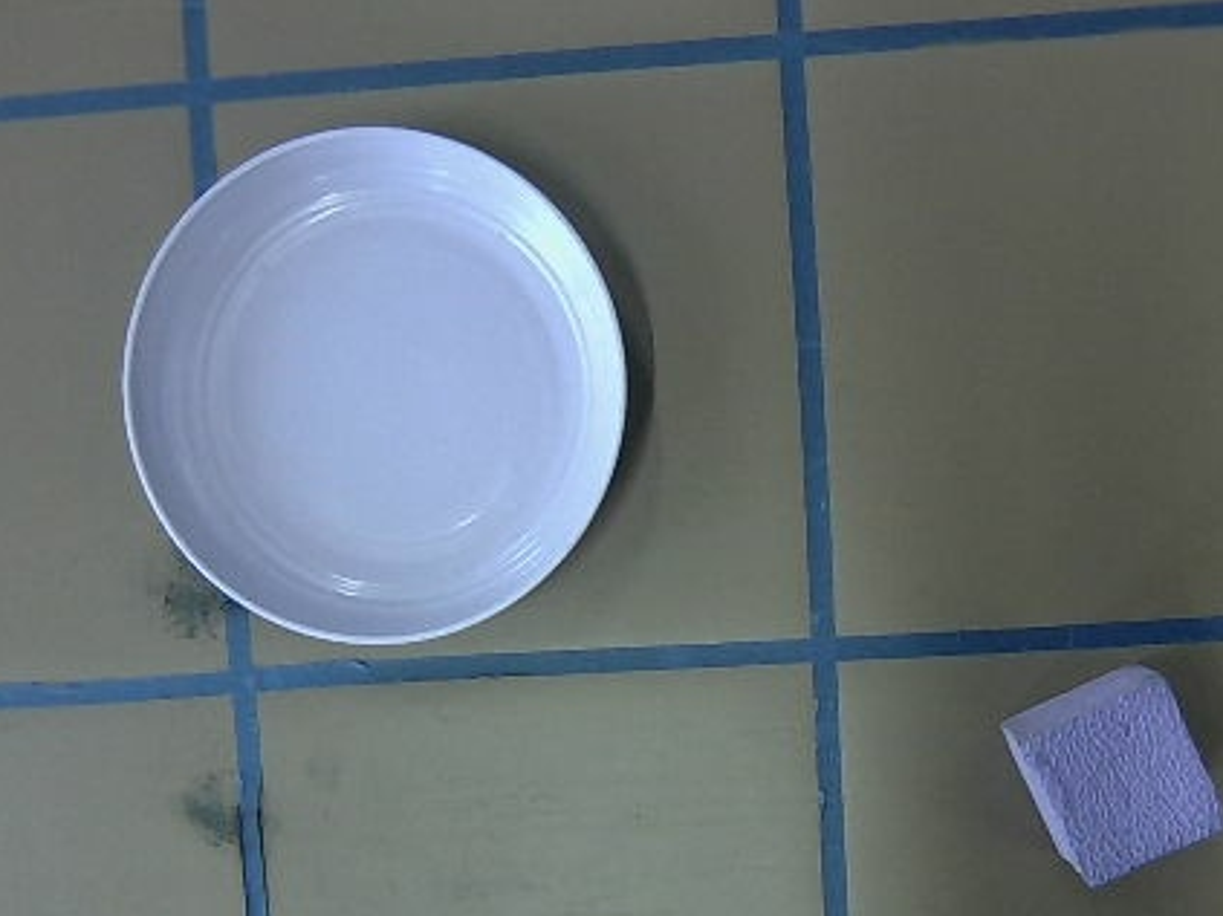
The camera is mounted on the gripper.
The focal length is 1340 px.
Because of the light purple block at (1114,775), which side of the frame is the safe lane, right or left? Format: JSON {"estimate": "left"}
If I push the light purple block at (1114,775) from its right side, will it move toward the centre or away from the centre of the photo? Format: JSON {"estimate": "toward the centre"}
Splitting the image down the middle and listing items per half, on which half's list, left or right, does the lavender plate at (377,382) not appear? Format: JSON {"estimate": "right"}
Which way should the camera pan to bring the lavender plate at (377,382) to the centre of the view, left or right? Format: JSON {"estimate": "left"}
